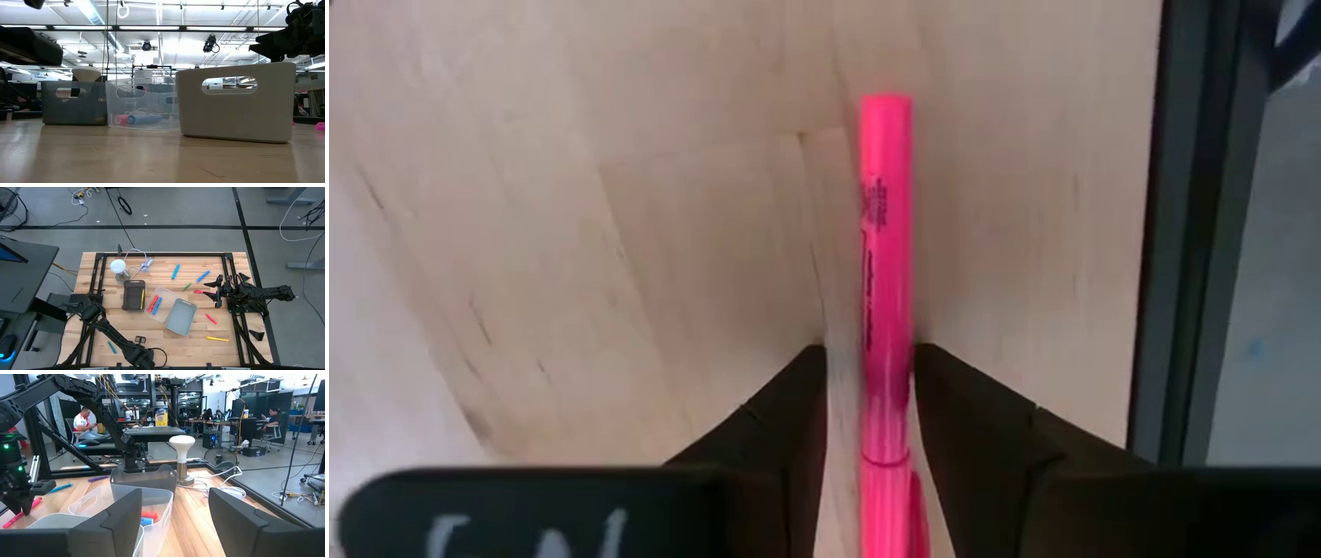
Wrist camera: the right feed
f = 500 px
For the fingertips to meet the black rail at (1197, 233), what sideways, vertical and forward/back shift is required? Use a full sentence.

For the tool tip to get to the black rail at (1197, 233), move it 6.7 centimetres right, 3.0 centimetres up and 0.5 centimetres forward.

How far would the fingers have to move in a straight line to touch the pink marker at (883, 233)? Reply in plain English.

Straight-line range from the fingertips to the pink marker at (883, 233): 3.3 centimetres.

